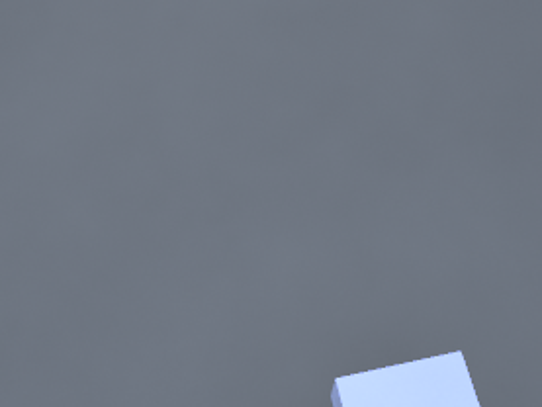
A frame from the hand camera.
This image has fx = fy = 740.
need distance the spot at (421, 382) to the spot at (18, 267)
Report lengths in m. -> 0.112
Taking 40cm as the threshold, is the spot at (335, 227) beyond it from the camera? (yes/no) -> no
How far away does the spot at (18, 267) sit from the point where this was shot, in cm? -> 20.2
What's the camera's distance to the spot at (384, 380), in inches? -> 6.3
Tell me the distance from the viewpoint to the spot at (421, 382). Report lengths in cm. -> 16.0
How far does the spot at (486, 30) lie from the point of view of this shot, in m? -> 0.226
